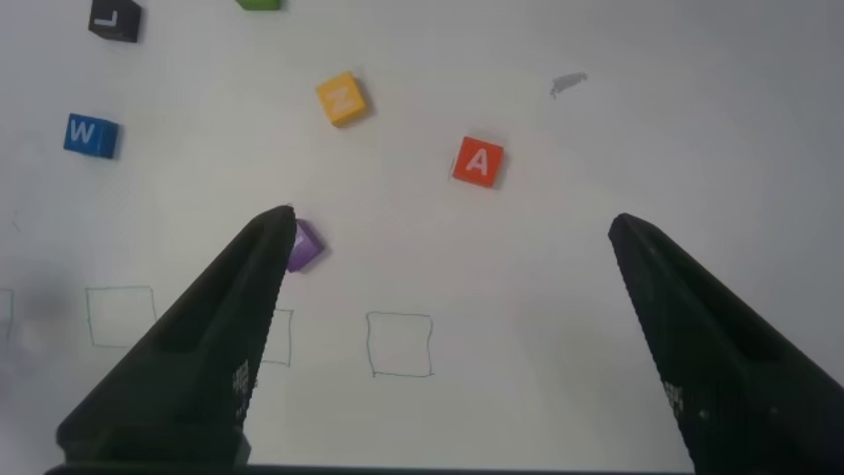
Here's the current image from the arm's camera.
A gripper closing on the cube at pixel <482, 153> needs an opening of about 3.1 cm.
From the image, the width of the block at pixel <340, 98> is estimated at 2.8 cm.
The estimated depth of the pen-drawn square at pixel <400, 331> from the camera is 32.9 cm.
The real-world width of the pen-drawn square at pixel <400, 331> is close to 4.8 cm.
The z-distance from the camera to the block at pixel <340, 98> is 31.6 cm.
